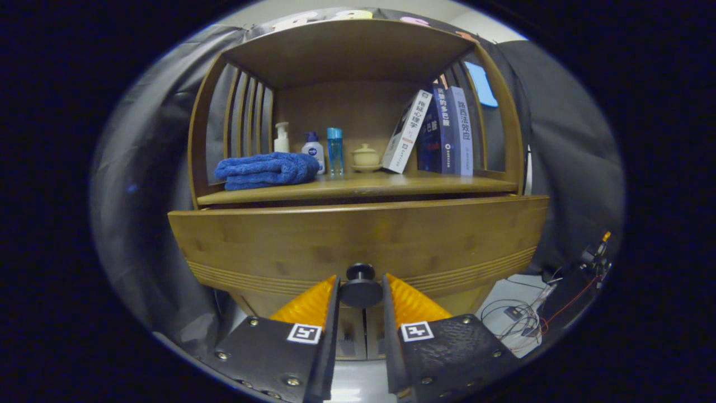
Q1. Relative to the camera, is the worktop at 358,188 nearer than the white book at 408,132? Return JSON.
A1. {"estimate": true}

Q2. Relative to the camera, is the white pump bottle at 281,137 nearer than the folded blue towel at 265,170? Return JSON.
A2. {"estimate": false}

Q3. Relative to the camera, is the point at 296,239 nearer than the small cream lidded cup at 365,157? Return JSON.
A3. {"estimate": true}

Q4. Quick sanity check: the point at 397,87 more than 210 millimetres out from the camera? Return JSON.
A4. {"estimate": true}

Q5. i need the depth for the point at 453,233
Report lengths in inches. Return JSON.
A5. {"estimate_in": 6.7}

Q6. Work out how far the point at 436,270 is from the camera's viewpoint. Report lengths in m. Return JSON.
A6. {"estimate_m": 0.186}

